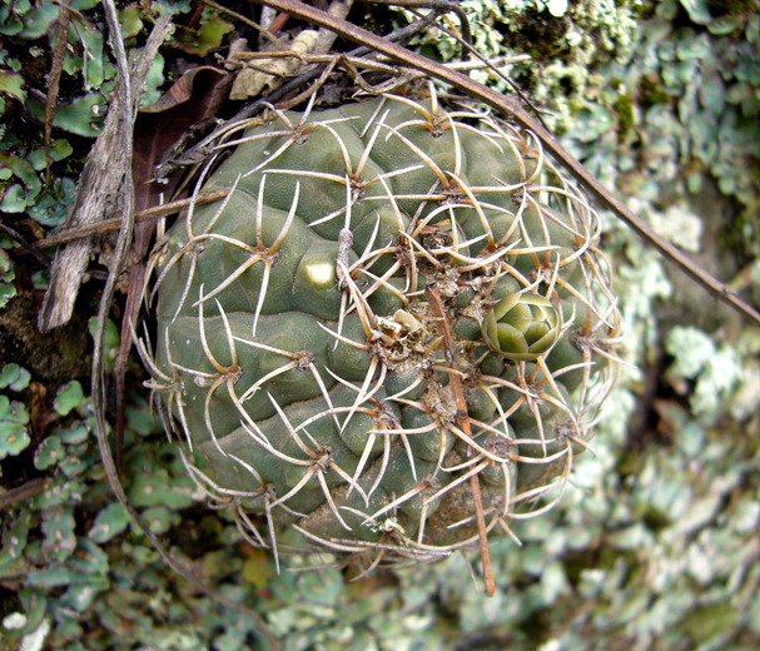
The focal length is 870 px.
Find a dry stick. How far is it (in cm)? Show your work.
Pixel: (462, 426)
Edge pixels: (435, 286), (492, 594)
Span in the image = √((492 − 435)² + (594 − 286)²) = 313 px
Real span ≈ 5.1 cm
Distance from the camera = focal length × real span / span in the image = 870 × 5.1 / 313 = 14.2 cm
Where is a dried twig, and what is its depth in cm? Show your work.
Pixel: (93, 199)
Edge pixels: (48, 329), (163, 21)
Span in the image = √((163 − 48)² + (329 − 21)²) = 329 px
Real span ≈ 6.3 cm
Distance from the camera = focal length × real span / span in the image = 870 × 6.3 / 329 = 16.7 cm
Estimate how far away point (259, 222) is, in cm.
13.7
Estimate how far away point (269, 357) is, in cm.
13.8
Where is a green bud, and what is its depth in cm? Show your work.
Pixel: (521, 327)
Edge pixels: (483, 336), (559, 317)
Span in the image = √((559 − 483)² + (336 − 317)²) = 78 px
Real span ≈ 1.2 cm
Distance from the camera = focal length × real span / span in the image = 870 × 1.2 / 78 = 13.4 cm
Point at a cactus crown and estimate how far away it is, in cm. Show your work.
Pixel: (382, 326)
Edge pixels: (190, 472), (574, 187)
Span in the image = √((574 − 190)² + (472 − 187)²) = 478 px
Real span ≈ 7.9 cm
Distance from the camera = focal length × real span / span in the image = 870 × 7.9 / 478 = 14.4 cm
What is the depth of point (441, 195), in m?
0.142
